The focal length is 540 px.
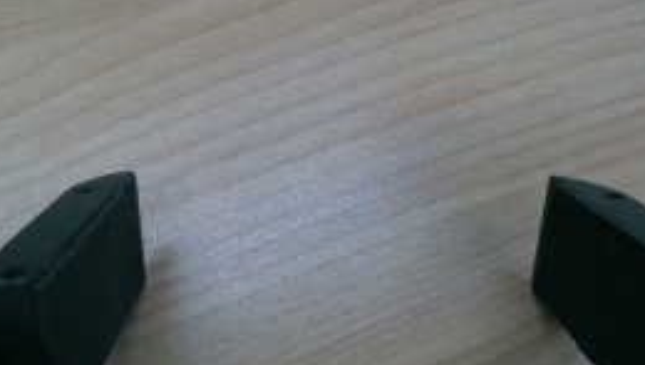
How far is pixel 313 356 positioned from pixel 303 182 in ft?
0.120

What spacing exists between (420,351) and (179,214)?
2.21 inches

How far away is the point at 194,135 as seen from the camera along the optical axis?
121 millimetres

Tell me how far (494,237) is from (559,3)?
0.232ft

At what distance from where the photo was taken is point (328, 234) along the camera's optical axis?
4.50 inches

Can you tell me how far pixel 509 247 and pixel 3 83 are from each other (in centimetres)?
12.2

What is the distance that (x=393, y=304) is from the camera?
109 millimetres

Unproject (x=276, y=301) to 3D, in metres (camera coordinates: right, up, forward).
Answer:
(-0.009, -0.024, 0.107)

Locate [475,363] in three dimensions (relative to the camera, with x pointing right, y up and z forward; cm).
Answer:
(2.9, -3.5, 10.6)

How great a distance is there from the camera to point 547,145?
0.125 m

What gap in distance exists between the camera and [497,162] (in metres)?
0.123

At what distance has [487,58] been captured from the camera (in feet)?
0.445

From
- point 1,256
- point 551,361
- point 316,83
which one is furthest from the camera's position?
point 316,83

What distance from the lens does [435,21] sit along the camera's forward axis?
0.461 feet

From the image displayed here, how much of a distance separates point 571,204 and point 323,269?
5.0 cm

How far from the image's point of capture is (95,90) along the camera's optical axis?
125mm

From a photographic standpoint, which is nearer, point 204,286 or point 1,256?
point 1,256

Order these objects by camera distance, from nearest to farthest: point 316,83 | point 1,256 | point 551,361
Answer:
point 1,256, point 551,361, point 316,83

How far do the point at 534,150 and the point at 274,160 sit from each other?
59 mm

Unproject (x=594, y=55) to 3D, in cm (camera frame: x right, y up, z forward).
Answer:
(6.8, 3.2, 13.8)

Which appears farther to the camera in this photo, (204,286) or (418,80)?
(418,80)

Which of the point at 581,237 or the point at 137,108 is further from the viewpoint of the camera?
the point at 137,108

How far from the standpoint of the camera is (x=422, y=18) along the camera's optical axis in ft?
0.462
